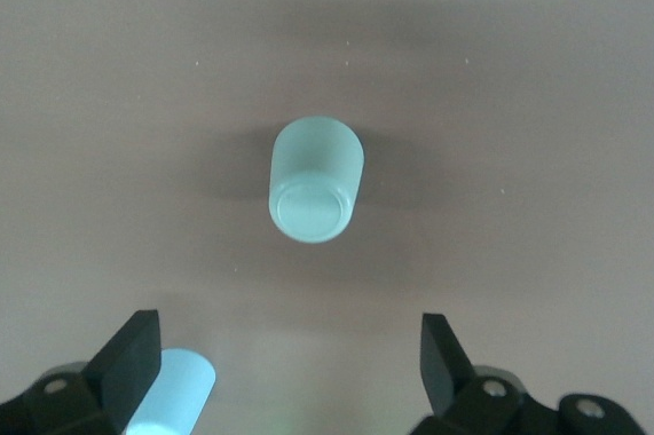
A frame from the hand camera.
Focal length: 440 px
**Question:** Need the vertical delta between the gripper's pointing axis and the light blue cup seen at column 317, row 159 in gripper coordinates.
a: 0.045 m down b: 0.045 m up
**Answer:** b: 0.045 m up

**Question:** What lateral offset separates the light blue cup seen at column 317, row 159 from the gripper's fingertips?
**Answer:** 0.007 m to the right

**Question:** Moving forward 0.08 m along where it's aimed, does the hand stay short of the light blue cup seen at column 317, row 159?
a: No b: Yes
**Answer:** b: Yes

